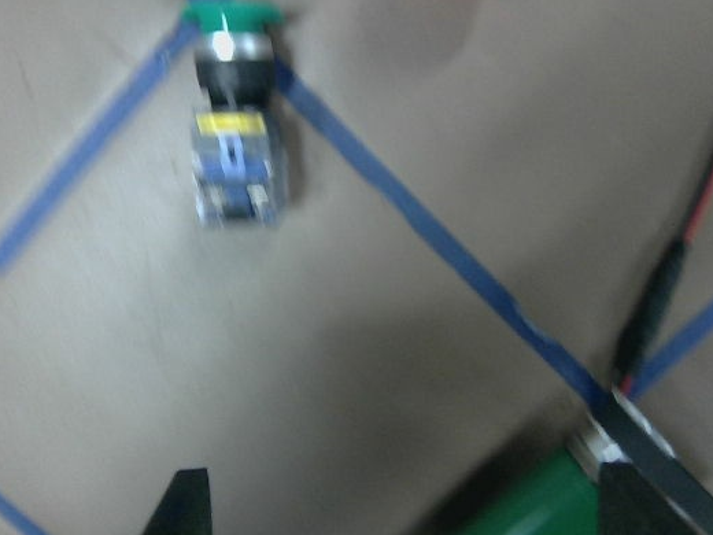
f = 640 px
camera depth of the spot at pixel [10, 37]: 10.3 inches.
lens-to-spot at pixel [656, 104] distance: 10.2 inches.
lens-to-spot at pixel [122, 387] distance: 11.6 inches.
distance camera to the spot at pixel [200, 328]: 11.3 inches.
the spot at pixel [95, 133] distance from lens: 10.6 inches.
